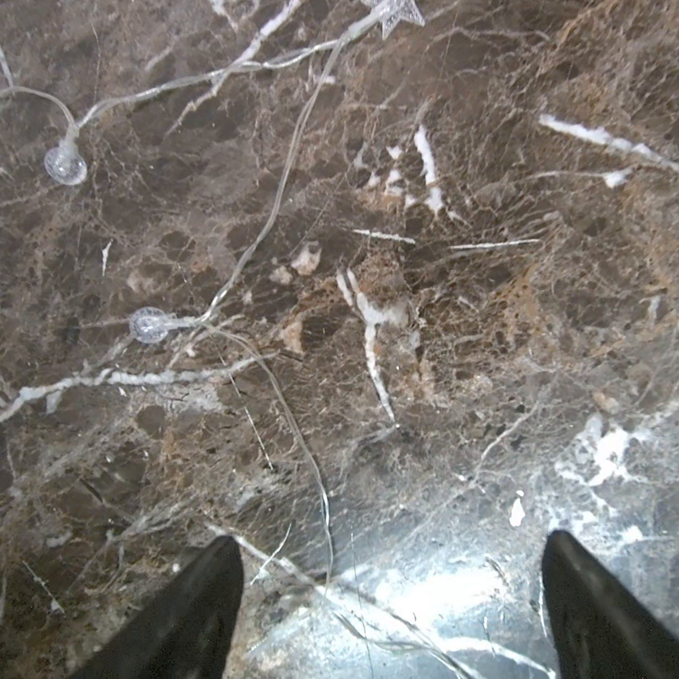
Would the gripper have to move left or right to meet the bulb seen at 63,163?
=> left
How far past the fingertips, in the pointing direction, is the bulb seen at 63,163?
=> Estimated 15.7cm.
